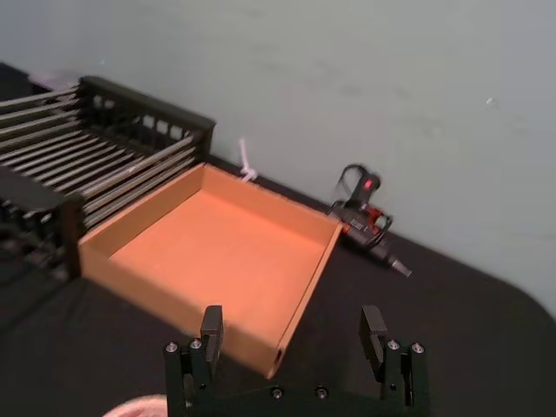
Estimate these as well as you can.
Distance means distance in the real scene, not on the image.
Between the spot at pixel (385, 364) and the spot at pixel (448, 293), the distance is thirty-one centimetres.
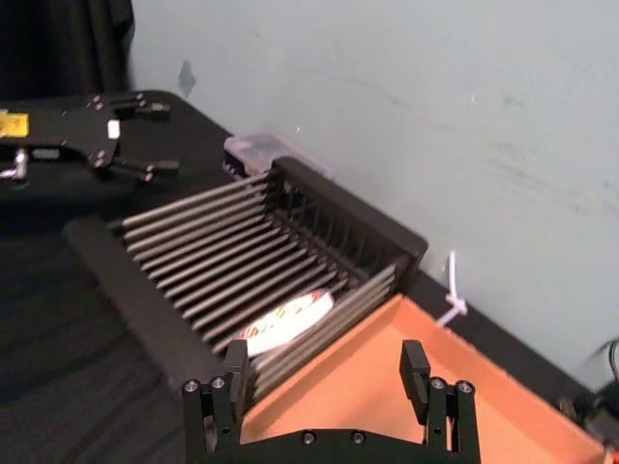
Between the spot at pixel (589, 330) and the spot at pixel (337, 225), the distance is twenty-eight centimetres.
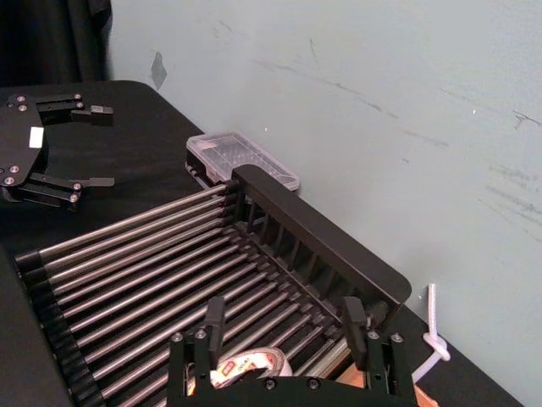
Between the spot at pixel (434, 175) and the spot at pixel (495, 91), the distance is nine centimetres.
